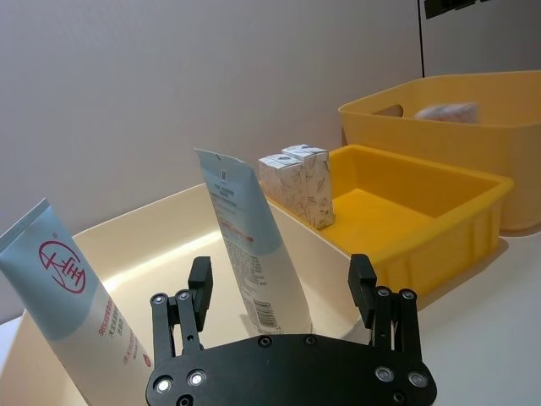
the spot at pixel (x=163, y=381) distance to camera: 111 millimeters.
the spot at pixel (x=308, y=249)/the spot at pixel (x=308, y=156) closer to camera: The spot at pixel (x=308, y=249).
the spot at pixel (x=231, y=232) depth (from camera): 231 millimeters.
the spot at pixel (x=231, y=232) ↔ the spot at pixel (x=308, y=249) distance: 100 millimeters.
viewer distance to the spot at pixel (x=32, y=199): 402 millimeters.
